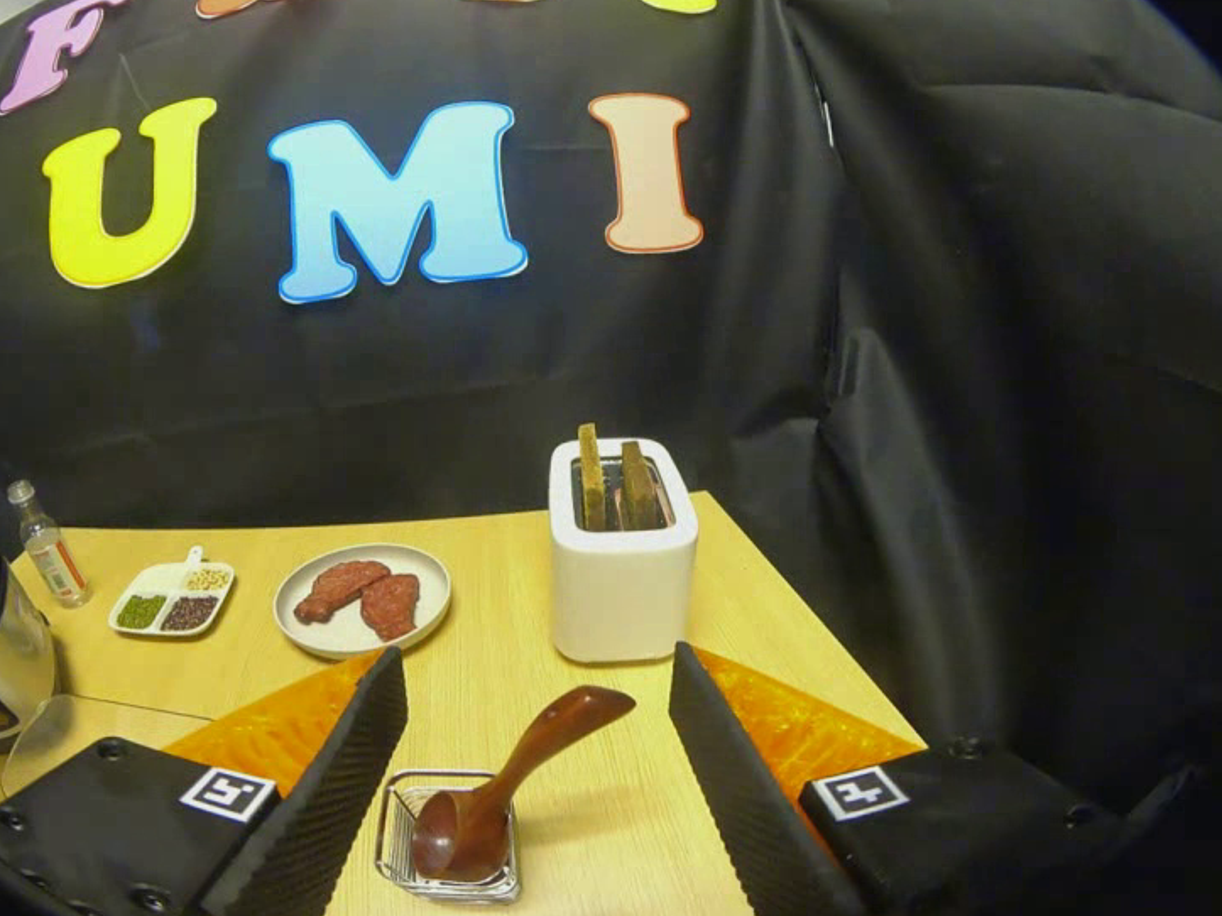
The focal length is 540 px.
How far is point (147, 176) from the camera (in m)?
0.578
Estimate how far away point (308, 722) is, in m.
0.094
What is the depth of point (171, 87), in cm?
53.2
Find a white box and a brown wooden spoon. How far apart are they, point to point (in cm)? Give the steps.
White box: pixel (621, 572), depth ≈ 42.0 cm
Brown wooden spoon: pixel (524, 768), depth ≈ 22.3 cm
Gap across the image ≈ 9.7 cm
Depth gap = 42.0 - 22.3 = 19.7 cm
Total distance = √(gap across the image² + depth gap²) = √(9.7² + 19.7²) = 22.0 cm
